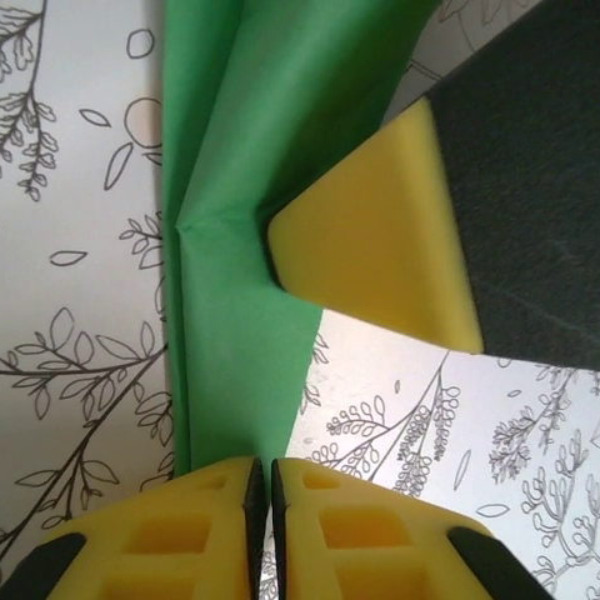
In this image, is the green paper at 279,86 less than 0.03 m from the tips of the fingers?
No.
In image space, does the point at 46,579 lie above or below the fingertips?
Below.
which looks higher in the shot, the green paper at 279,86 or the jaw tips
The green paper at 279,86.
